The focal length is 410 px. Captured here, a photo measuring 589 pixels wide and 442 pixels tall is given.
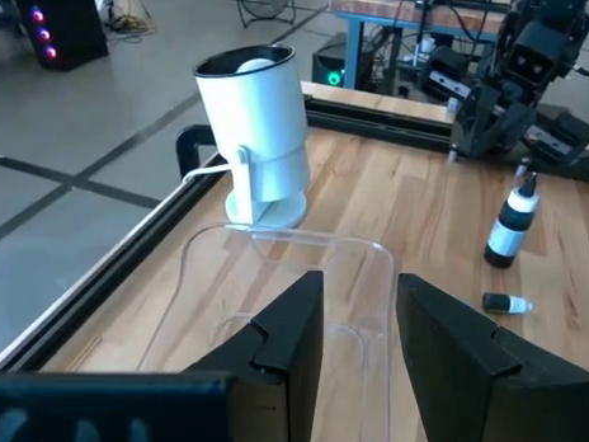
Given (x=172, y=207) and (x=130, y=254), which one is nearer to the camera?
(x=130, y=254)

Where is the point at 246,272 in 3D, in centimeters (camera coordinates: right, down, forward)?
(-5.2, 5.7, 46.2)

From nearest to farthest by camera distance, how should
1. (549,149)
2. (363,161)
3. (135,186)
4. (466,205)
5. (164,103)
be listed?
(549,149), (466,205), (363,161), (135,186), (164,103)

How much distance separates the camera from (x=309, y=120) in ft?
2.372

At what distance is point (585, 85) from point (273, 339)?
3.824 m

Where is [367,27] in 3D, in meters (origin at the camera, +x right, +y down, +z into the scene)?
(0.342, -0.904, 1.892)

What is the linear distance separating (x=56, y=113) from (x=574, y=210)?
112.53 inches

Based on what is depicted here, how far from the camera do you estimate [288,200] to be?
53.5 centimetres

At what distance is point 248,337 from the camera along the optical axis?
2.72 inches

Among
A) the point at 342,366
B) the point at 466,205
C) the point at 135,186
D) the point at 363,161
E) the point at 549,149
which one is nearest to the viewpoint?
the point at 342,366

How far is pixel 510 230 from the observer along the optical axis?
1.398 feet

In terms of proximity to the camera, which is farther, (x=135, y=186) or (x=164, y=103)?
(x=164, y=103)

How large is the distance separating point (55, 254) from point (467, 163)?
1.610 metres

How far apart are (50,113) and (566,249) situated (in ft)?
9.524

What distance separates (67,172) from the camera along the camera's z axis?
213.9cm

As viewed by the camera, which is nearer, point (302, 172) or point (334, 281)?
point (334, 281)

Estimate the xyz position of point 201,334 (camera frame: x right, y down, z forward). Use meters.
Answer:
(-0.088, 0.109, 0.401)

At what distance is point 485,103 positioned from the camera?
0.418 metres

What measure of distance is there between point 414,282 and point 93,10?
3.808 metres

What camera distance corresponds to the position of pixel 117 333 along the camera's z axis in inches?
15.93

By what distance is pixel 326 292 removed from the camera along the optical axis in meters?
0.438

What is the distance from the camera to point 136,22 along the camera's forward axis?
3861 mm

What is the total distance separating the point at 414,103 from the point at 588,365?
1.895ft
